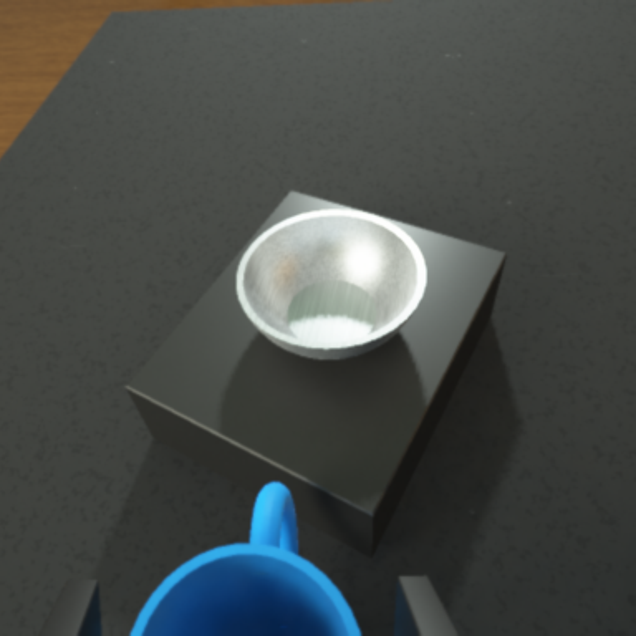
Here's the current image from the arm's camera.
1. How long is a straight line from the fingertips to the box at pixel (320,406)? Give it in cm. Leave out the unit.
12.3
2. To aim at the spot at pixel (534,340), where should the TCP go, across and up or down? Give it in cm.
right 16.1, then up 2.2
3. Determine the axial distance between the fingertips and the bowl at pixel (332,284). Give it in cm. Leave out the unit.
17.0
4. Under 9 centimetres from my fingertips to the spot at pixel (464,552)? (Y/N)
N
